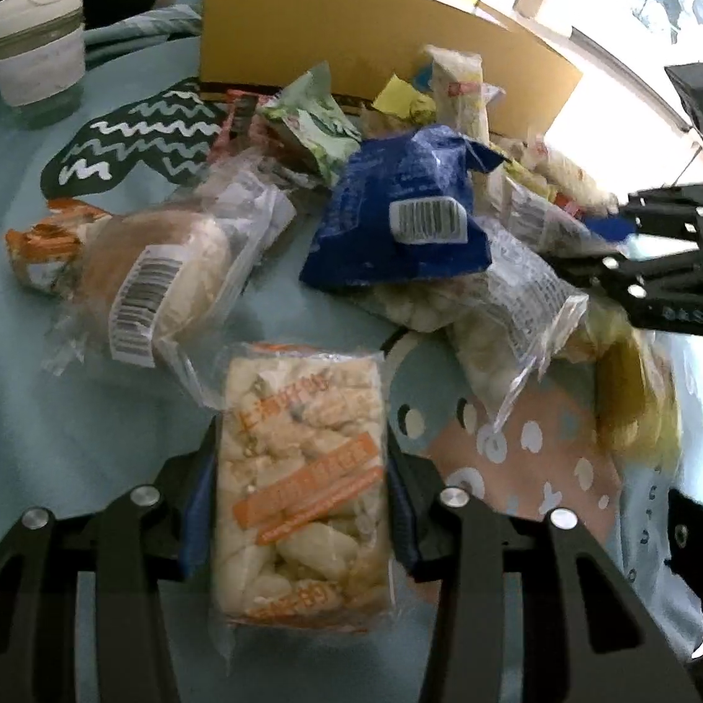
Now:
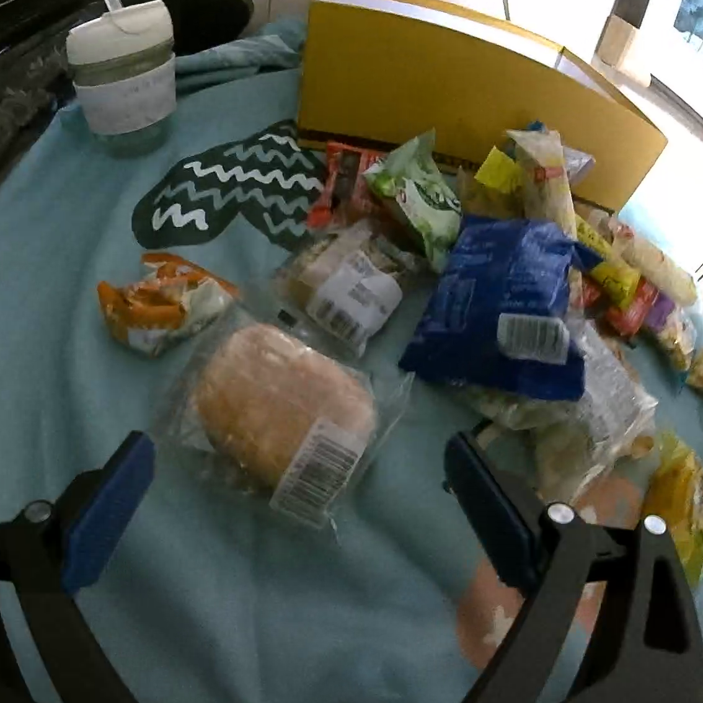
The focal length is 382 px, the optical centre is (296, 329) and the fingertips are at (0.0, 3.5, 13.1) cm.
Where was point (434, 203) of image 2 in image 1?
[331, 131]
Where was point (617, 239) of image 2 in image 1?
[528, 154]
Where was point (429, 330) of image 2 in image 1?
[324, 237]
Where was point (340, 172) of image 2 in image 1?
[237, 112]
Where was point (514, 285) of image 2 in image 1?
[403, 176]
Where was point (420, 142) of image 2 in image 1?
[313, 75]
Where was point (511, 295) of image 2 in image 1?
[401, 184]
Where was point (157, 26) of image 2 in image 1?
out of view
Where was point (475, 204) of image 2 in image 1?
[376, 133]
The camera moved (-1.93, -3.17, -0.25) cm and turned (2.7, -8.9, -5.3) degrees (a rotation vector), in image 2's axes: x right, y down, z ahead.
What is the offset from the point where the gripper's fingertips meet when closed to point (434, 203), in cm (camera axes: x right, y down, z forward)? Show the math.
Match in image 1: (331, 131)
Lens distortion: too large to triangulate
Estimated depth ~ 21.4 cm
Right of the camera ~ 8.4 cm
Down from the camera ~ -7.7 cm
Offset = (right, down, depth) - fingertips = (8.4, -7.7, 21.4) - (0.0, 3.5, 13.1) = (8.4, -11.2, 8.3) cm
Between the fingers? no
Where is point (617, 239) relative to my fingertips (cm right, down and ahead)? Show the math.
Match in image 1: (528, 154)
Lens distortion: too large to triangulate
Estimated depth ~ 19.6 cm
Right of the camera ~ 23.1 cm
Down from the camera ~ -6.5 cm
Offset = (right, down, depth) - fingertips = (23.1, -6.5, 19.6) - (0.0, 3.5, 13.1) = (23.1, -10.0, 6.5) cm
Between the fingers? no
